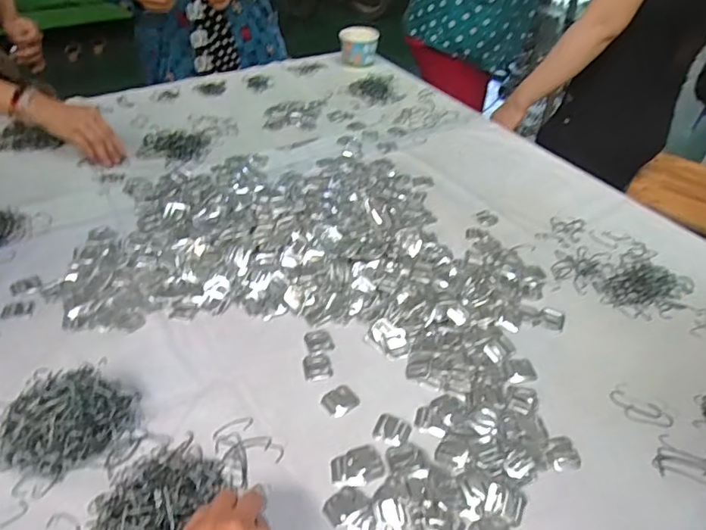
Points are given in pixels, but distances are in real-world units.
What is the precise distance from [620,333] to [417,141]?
55.0cm

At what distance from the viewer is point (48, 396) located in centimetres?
50.5

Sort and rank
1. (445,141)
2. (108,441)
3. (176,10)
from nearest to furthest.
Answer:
(108,441) → (445,141) → (176,10)

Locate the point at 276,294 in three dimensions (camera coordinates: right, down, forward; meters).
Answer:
(-0.100, 0.038, 0.689)

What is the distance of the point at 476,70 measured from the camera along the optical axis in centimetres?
146.7

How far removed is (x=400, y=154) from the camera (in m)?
0.995

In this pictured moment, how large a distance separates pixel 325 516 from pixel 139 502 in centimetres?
16.1

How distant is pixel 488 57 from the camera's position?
1442mm

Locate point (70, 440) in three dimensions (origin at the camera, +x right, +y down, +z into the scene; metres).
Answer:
(-0.266, 0.166, 0.499)

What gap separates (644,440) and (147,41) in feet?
4.561

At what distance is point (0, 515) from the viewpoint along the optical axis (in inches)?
18.61

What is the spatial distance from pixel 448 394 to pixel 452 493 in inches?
4.61

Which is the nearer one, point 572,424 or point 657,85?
point 572,424

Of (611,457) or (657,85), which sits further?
(657,85)

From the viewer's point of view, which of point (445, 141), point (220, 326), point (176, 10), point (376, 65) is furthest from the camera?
point (376, 65)

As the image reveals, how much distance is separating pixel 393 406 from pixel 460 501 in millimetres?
121

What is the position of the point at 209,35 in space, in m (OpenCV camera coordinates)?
(-0.349, -0.556, 1.284)

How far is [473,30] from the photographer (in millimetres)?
1401

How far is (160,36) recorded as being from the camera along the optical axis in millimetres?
1339

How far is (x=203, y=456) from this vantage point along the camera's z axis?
1.701ft

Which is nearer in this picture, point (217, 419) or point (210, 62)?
point (217, 419)

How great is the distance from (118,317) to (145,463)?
0.732ft

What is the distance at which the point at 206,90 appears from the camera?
1222 mm
